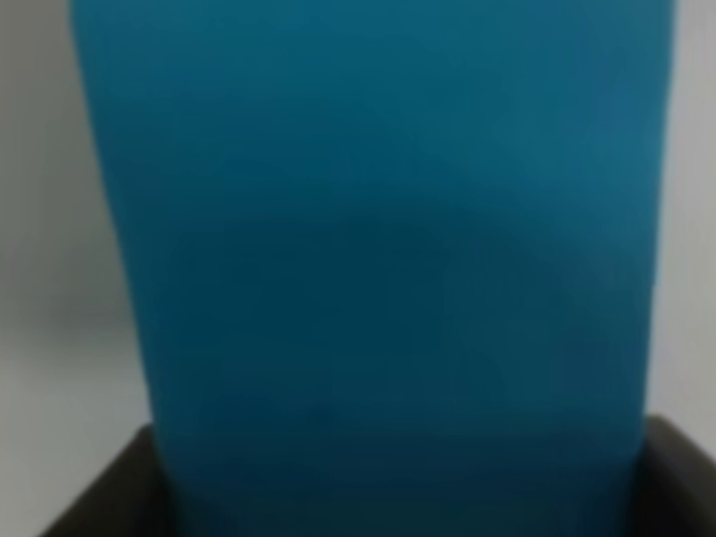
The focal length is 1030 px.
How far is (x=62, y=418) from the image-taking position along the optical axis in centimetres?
16.6

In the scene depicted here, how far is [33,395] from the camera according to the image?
6.48 inches

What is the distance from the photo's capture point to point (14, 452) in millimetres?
167

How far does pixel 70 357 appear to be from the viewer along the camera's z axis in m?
0.165
